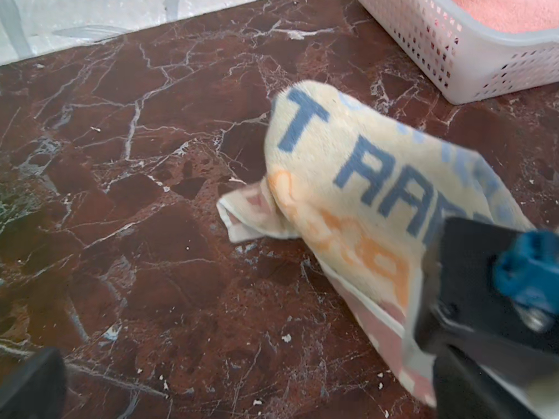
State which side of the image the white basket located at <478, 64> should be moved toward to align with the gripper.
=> left
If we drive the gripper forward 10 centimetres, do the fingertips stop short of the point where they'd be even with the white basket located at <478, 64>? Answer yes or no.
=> yes
